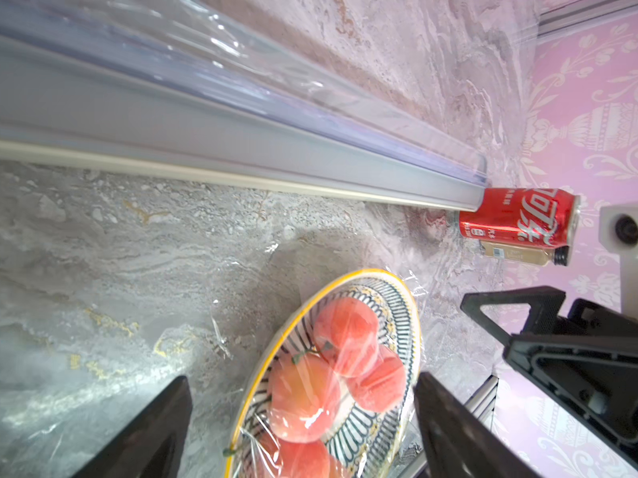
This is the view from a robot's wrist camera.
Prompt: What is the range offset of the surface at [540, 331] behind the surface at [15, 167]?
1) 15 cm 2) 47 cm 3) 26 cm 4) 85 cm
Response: 1

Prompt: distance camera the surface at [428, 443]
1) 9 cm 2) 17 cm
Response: 1

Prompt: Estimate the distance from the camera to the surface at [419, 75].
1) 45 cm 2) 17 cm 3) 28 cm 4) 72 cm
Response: 3

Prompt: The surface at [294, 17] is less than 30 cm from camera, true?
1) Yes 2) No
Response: 1

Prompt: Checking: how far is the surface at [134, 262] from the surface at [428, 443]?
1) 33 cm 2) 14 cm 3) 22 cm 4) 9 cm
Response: 2

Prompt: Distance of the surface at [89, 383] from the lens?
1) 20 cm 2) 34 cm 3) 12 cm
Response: 3

